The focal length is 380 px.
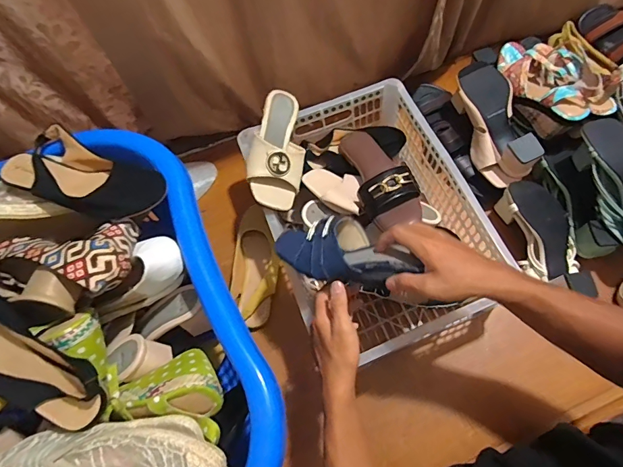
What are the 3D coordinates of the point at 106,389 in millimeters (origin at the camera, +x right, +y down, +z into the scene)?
(-228, 177, 458)

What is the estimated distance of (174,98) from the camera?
26.28 inches

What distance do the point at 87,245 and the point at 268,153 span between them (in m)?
0.270

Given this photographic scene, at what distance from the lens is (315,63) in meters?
0.686

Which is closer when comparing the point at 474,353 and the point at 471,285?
the point at 471,285

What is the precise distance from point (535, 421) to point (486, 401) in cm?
7.5

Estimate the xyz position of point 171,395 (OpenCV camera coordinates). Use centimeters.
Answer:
(-15.4, 18.1, 44.3)

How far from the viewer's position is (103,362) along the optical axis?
50.0 centimetres

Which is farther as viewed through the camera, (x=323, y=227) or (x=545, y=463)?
(x=323, y=227)

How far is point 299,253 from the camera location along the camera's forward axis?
507 mm

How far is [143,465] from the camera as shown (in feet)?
1.315

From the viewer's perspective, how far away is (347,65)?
2.414ft

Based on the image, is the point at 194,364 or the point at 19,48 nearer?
the point at 194,364

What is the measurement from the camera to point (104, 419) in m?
0.469

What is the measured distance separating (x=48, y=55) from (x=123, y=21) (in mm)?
196

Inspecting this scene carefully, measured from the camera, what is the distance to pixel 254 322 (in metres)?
0.663

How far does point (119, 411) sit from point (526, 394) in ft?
1.880

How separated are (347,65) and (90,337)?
61.9 centimetres

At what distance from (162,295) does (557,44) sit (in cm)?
88.7

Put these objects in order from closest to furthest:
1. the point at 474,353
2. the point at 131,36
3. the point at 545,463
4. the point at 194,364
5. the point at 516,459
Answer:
the point at 545,463, the point at 516,459, the point at 194,364, the point at 131,36, the point at 474,353

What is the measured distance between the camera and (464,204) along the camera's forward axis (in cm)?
58.9

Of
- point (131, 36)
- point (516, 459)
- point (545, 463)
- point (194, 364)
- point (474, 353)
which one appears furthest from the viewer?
point (474, 353)

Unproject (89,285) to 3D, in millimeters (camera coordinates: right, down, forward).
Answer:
(-239, 56, 444)
